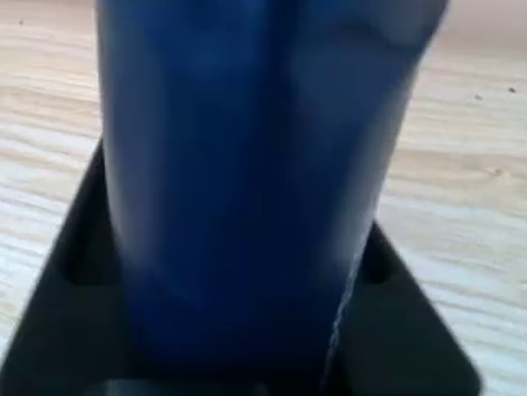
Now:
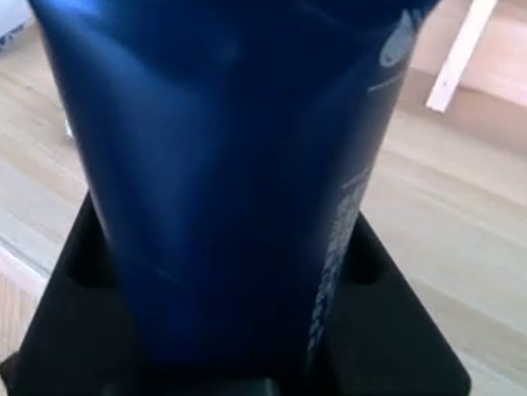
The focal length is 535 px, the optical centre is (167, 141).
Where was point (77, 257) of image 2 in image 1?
on the gripper
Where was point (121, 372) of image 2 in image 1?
on the gripper
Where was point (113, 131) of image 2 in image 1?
on the gripper
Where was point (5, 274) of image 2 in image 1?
out of view
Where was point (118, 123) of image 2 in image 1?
on the gripper
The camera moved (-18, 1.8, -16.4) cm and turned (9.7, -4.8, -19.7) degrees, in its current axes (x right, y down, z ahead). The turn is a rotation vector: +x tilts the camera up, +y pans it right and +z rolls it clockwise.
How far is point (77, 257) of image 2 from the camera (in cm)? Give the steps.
Same point in image 1: it moves with the camera, so can't triangulate
Estimated depth ≈ 8.6 cm
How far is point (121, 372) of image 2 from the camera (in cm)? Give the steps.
Same point in image 1: it moves with the camera, so can't triangulate
Estimated depth ≈ 6.7 cm
